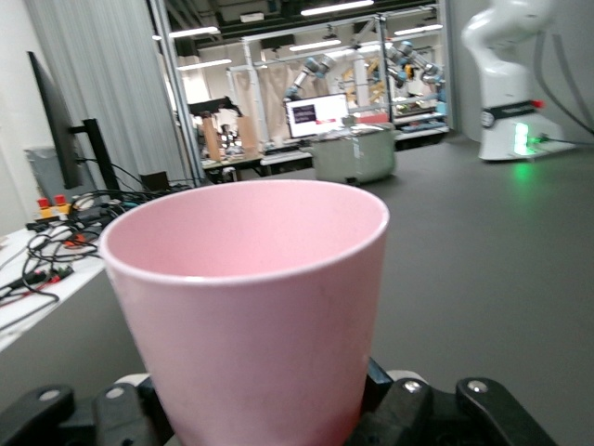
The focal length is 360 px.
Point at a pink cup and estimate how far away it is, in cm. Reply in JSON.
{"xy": [246, 282], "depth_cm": 6.1}
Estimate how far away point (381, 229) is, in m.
0.079
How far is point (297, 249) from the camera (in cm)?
12.8
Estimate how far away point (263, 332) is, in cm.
6.5
